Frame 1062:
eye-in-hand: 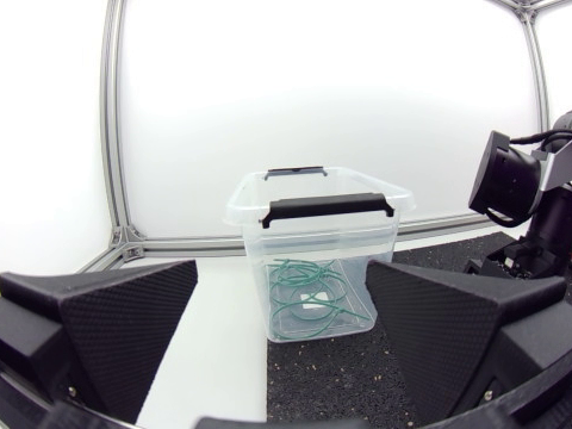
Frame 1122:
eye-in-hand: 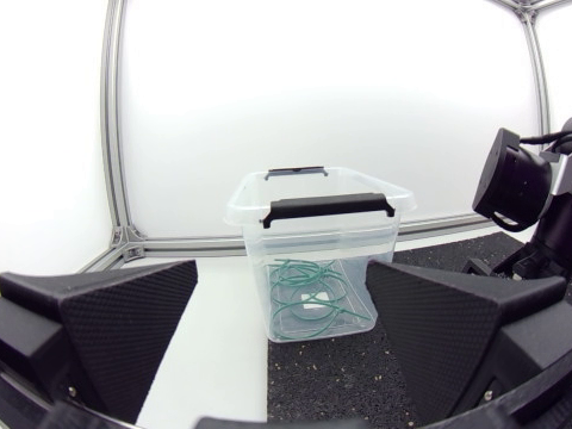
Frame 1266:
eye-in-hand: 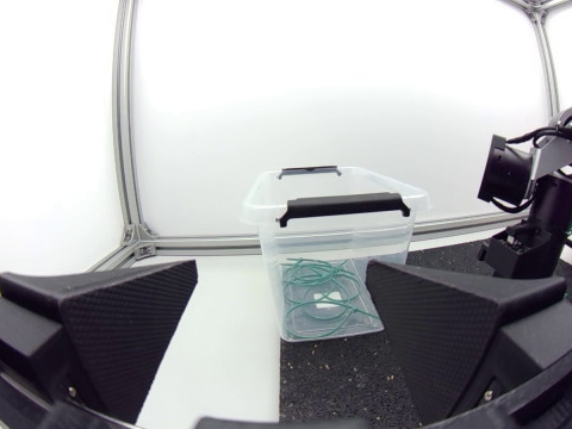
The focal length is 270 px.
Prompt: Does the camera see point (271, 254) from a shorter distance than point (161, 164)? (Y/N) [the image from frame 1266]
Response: Y

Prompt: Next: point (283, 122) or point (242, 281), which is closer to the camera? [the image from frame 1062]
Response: Of point (242, 281) and point (283, 122), the one nearer the lens is point (242, 281).

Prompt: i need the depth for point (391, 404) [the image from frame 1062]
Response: Looking through the camera, point (391, 404) is about 7.7 inches away.

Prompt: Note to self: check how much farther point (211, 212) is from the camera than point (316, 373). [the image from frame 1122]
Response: From the camera, point (211, 212) is more distant than point (316, 373) by 14.7 inches.

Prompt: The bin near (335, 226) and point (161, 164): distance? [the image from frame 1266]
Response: Measured point to point, the bin near (335, 226) and point (161, 164) are 20.2 inches apart.

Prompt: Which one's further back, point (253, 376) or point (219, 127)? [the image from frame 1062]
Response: Between point (253, 376) and point (219, 127), the one lying at greater depth is point (219, 127).

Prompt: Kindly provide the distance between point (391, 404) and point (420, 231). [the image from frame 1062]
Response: Straight-line distance, point (391, 404) to point (420, 231): 20.1 inches.

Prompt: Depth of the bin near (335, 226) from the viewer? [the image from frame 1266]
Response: The depth of the bin near (335, 226) is 9.7 inches.

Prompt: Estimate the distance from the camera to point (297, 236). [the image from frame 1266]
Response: The picture puts point (297, 236) at a depth of 9.8 inches.

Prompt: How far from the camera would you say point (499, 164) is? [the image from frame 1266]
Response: The depth of point (499, 164) is 7.9 inches.

